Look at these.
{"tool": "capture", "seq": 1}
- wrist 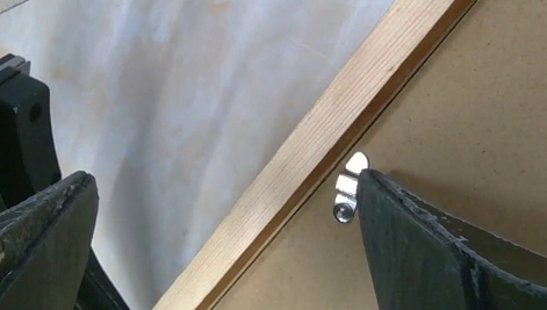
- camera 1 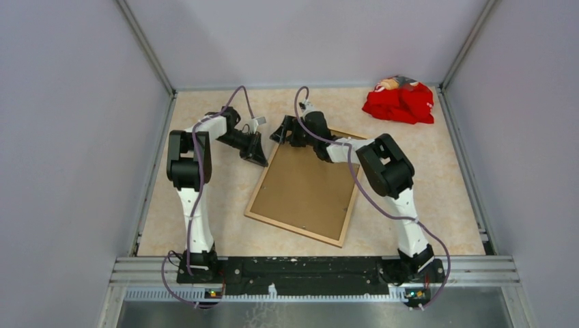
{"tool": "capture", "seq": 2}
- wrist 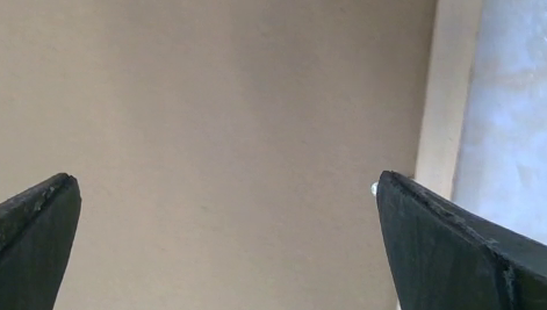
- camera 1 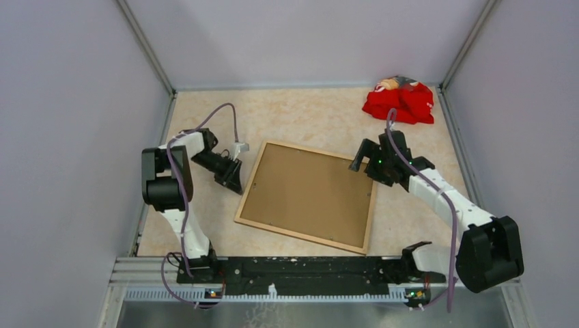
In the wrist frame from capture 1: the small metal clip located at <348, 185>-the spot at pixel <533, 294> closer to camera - the spot at pixel <533, 294>
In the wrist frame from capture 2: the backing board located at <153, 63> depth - 24.7 centimeters
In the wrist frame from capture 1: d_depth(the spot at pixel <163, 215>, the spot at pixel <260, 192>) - 5.8 centimeters
